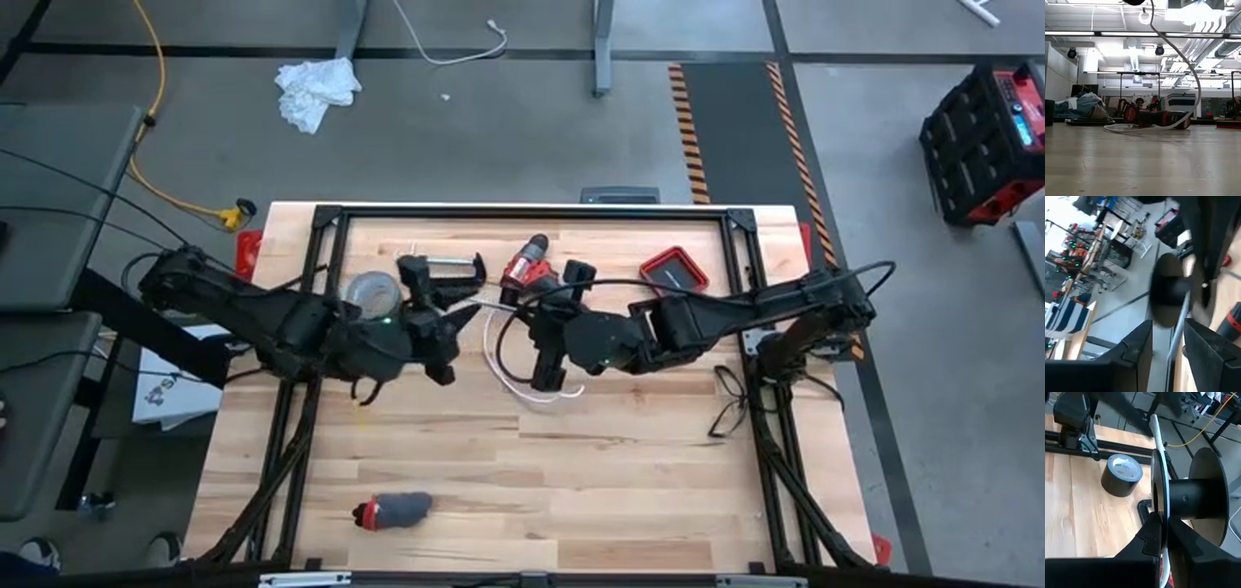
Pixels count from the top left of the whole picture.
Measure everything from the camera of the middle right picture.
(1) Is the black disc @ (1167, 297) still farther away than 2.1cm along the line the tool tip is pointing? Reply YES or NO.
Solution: YES
